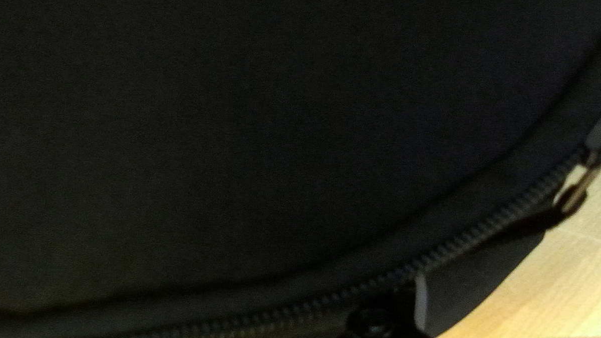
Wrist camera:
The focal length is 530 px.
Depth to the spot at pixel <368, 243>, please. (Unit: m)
The depth is 0.113 m.

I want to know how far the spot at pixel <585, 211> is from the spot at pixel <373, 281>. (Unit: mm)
Somewhere around 139 mm.

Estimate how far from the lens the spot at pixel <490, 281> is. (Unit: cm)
The spot at pixel <490, 281> sits about 19.2 cm away.

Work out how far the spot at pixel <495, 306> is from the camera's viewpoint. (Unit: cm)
It's about 19.8 cm away.

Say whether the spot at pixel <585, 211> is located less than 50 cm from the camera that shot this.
yes

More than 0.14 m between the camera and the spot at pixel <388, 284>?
no

